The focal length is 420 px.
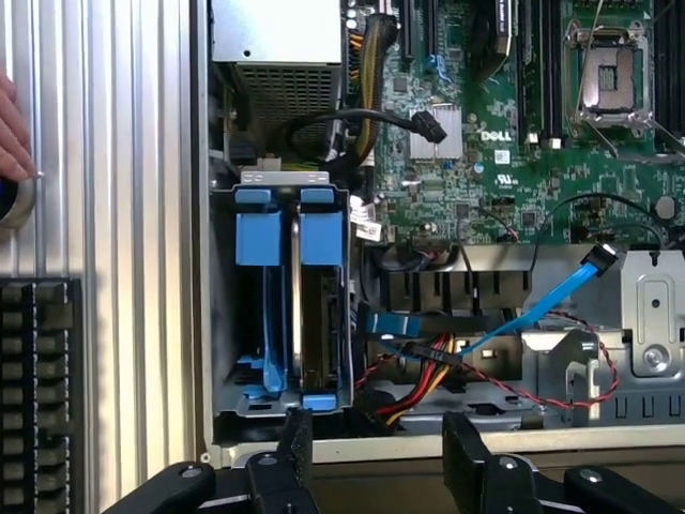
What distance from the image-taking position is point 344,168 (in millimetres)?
286

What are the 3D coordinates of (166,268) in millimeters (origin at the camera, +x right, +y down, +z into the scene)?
(-153, 5, 367)

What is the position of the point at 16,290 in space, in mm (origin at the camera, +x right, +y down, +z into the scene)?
(-252, 22, 323)

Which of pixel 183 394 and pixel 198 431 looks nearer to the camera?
pixel 198 431

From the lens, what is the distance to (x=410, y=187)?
35.4 cm

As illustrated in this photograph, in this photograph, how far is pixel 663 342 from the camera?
0.286m

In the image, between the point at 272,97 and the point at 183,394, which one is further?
the point at 183,394

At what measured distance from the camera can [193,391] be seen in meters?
0.368

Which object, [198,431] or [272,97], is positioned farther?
[272,97]

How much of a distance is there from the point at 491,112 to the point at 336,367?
0.268 meters

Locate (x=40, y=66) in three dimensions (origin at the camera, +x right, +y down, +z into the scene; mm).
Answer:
(-260, -168, 360)

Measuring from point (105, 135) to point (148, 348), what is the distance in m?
0.189

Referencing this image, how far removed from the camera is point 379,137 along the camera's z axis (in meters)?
0.356

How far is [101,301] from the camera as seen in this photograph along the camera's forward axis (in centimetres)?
36.3

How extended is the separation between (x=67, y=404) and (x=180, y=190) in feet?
0.649

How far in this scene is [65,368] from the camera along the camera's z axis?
13.20 inches

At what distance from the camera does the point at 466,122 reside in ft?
1.183

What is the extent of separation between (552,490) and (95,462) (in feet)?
1.298

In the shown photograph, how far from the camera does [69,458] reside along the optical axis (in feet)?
1.107

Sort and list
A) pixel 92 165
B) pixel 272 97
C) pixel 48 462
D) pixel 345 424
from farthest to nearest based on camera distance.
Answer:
pixel 92 165, pixel 48 462, pixel 272 97, pixel 345 424

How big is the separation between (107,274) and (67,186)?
0.083 m

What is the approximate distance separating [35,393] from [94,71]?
0.894ft

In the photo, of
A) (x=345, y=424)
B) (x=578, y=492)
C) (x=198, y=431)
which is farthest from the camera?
(x=345, y=424)
